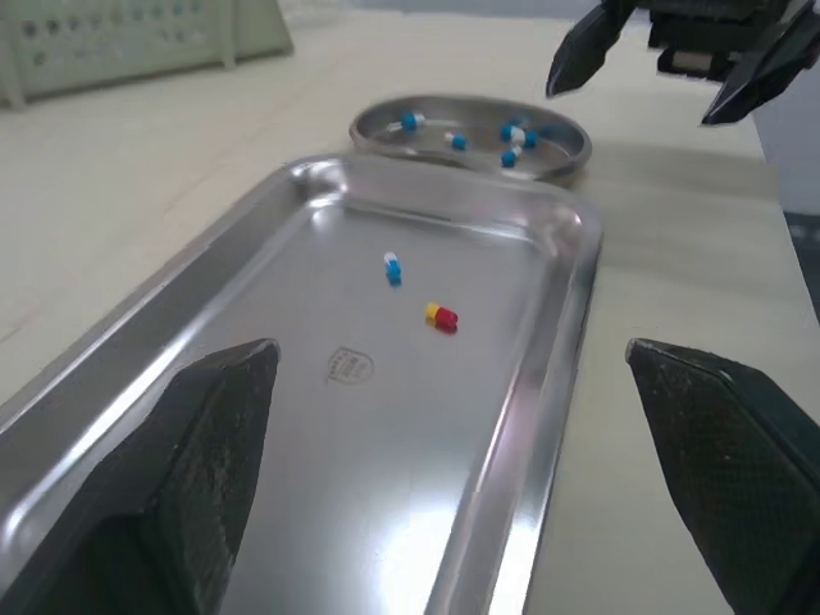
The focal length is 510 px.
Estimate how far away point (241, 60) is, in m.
0.545
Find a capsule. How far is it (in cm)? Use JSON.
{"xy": [442, 319], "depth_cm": 24.8}
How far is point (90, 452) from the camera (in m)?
0.204
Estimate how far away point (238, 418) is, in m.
0.079
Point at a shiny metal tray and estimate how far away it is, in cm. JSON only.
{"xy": [445, 118], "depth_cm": 41.4}
